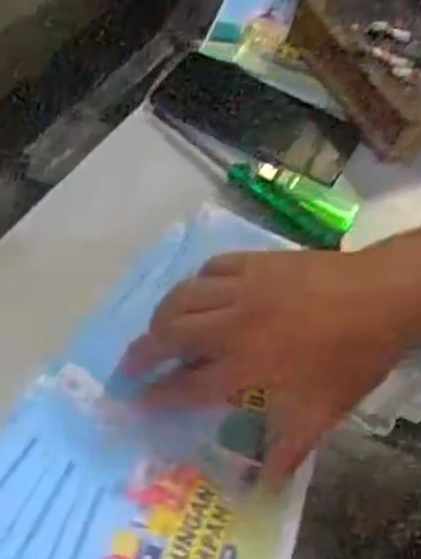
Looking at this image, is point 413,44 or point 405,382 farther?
point 413,44

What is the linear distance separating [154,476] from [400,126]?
36.0 centimetres

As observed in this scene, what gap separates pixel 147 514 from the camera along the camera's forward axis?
0.402 meters

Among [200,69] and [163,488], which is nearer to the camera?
[163,488]

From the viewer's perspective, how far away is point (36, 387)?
456mm

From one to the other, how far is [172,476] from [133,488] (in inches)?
0.92

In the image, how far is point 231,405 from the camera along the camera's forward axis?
0.436 m

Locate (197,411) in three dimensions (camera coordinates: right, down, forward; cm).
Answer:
(-0.8, 7.5, 43.2)

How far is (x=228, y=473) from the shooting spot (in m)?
0.425

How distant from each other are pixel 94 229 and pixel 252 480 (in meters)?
0.223

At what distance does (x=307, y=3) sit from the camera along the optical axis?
685mm

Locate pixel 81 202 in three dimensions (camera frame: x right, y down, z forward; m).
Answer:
(-0.097, -0.057, 0.564)

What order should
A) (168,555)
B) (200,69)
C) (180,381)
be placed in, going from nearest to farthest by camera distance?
(168,555), (180,381), (200,69)

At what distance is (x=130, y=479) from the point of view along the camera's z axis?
0.409 meters

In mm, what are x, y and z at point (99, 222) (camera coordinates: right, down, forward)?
(-82, -42, 558)

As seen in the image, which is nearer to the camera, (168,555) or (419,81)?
(168,555)

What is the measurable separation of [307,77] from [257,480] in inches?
14.25

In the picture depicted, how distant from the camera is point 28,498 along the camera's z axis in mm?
396

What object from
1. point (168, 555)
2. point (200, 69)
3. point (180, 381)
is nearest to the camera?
point (168, 555)

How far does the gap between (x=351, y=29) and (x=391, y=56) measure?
0.041 m

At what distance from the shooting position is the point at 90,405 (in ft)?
1.391

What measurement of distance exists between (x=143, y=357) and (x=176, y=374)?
0.84 inches

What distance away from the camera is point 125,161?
0.590 m
